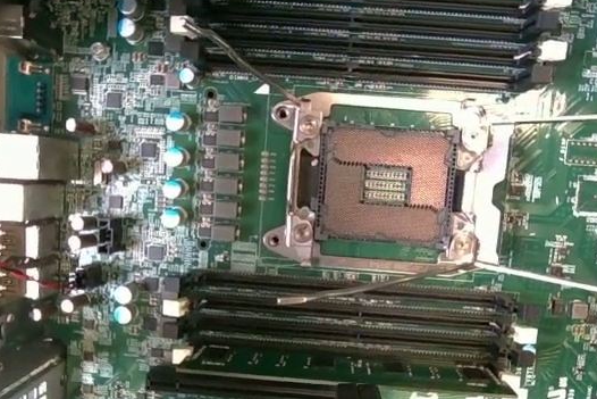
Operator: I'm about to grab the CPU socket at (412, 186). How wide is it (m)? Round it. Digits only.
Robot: 0.09
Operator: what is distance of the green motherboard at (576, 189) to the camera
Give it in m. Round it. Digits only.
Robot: 0.20
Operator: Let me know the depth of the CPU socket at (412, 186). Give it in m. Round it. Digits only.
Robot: 0.20
